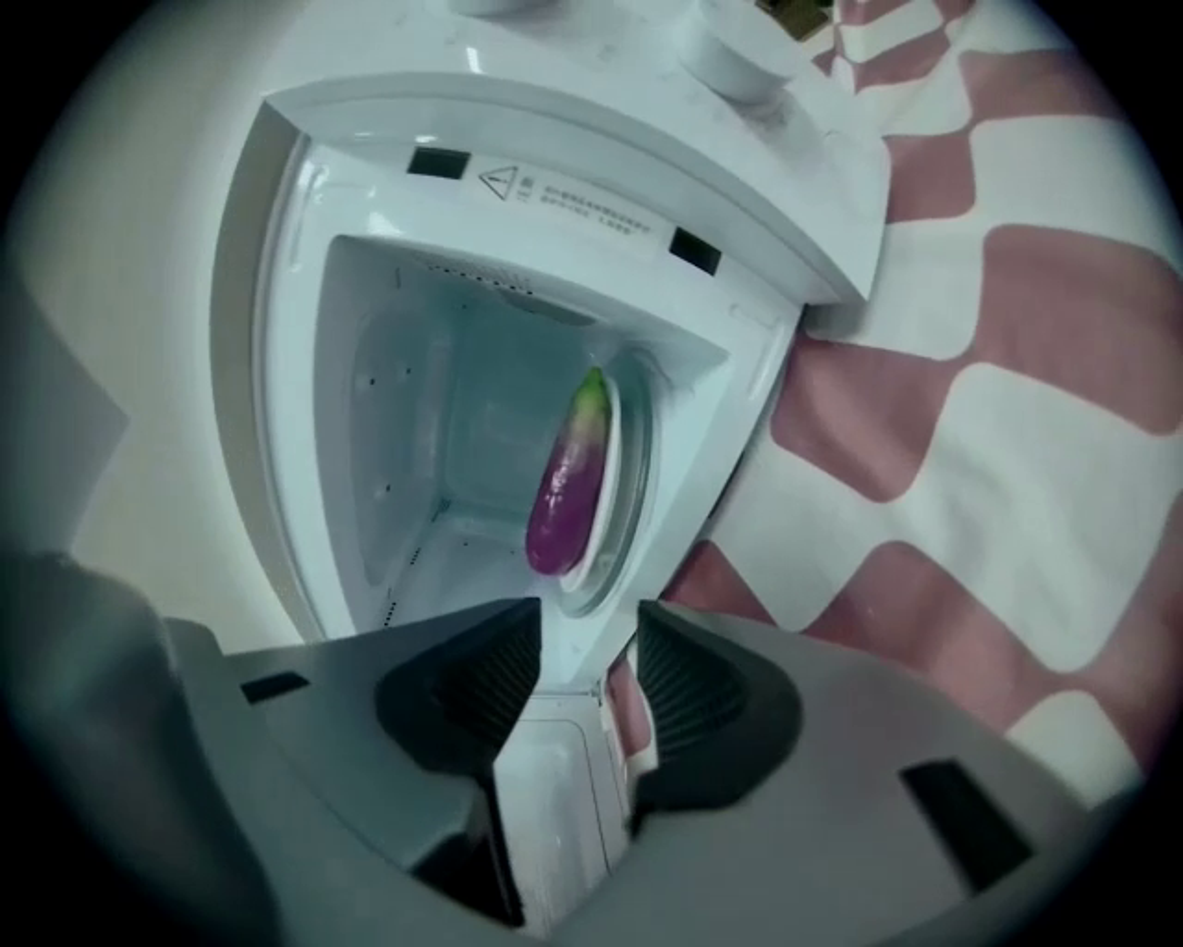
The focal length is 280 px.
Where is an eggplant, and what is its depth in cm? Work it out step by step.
Location: (568, 491)
Endpoints: (545, 575), (602, 376)
Apparent span = sqrt((602 - 545)^2 + (575 - 376)^2) = 207 px
Physical span ≈ 16.0 cm
Depth = focal length * physical span / apparent span = 280 * 16.0 / 207 = 21.6 cm
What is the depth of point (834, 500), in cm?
10.1
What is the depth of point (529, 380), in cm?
35.0
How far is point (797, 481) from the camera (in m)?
0.121
